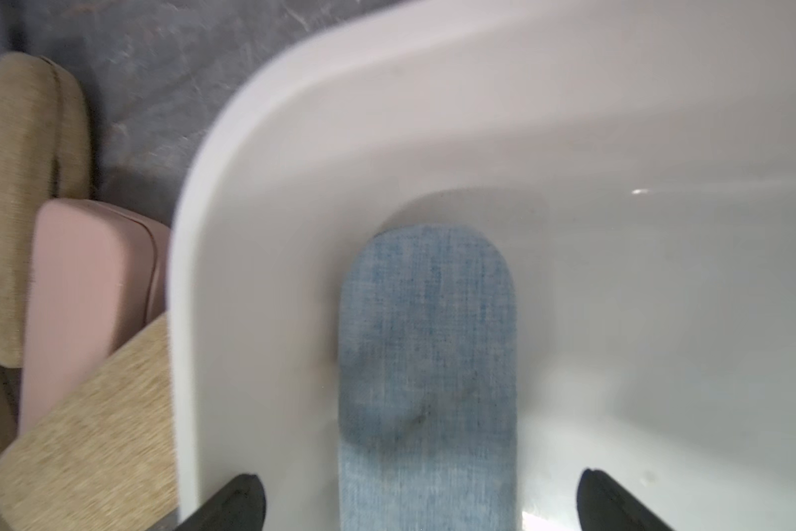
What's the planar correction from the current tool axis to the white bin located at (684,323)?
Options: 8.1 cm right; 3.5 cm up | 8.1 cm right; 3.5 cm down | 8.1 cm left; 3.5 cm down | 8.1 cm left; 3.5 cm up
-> 8.1 cm right; 3.5 cm up
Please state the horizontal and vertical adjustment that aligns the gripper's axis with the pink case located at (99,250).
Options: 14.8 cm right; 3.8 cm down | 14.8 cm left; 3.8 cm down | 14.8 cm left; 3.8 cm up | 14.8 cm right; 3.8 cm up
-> 14.8 cm left; 3.8 cm up
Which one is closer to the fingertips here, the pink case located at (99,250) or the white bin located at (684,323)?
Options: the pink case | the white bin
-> the white bin
